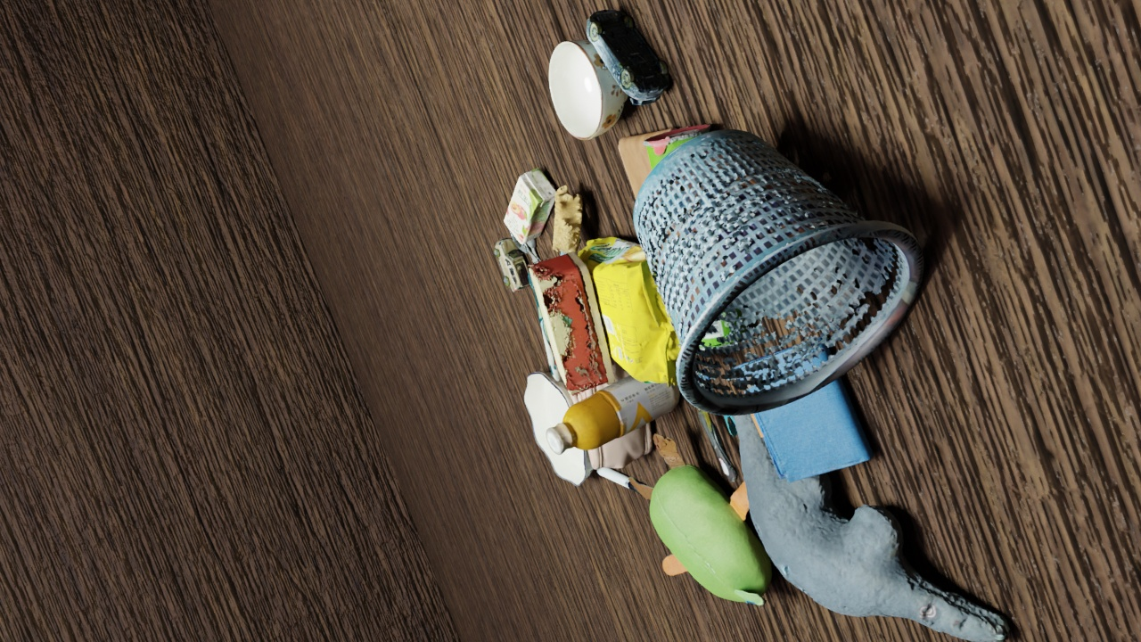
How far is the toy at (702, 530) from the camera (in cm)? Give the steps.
Edges: (656, 434), (763, 604)
Physical span ≈ 26.5 cm
Span in pixels = √((763 − 656)² + (604 − 434)²) = 201 px
Focal length ≈ 820 px
Depth = focal length × physical span / span in pixels = 820 × 26.5 / 201 = 108.1 cm
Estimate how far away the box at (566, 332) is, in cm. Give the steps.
Edges: (554, 257), (588, 391)
Physical span ≈ 17.6 cm
Span in pixels = √((588 − 554)² + (391 − 257)²) = 138 px
Depth = focal length × physical span / span in pixels = 820 × 17.6 / 138 = 104.6 cm
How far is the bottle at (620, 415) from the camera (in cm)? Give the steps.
Edges: (550, 450), (674, 387)
Physical span ≈ 18.2 cm
Span in pixels = √((674 − 550)² + (450 − 387)²) = 139 px
Depth = focal length × physical span / span in pixels = 820 × 18.2 / 139 = 107.4 cm
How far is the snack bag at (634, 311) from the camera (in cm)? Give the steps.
Edges: (608, 237), (655, 382)
Physical span ≈ 18.9 cm
Span in pixels = √((655 − 608)² + (382 − 237)²) = 152 px
Depth = focal length × physical span / span in pixels = 820 × 18.9 / 152 = 102.0 cm
